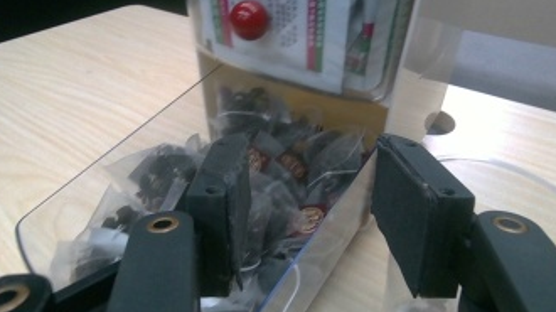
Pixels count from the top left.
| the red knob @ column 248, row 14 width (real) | 0.017 m |
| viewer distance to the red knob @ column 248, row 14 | 0.155 m |
